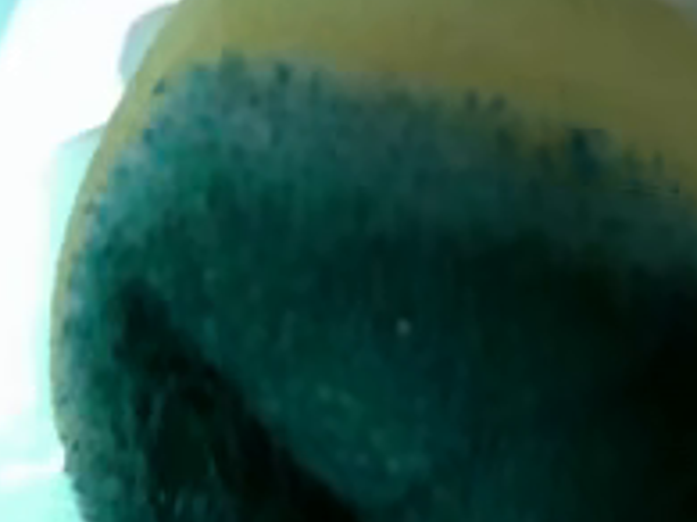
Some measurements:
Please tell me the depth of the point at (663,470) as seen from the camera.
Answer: 65 millimetres.
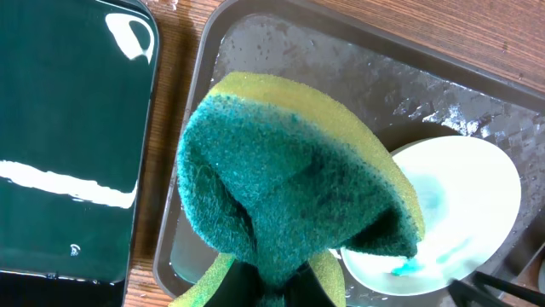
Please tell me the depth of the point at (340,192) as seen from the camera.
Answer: 68 millimetres.
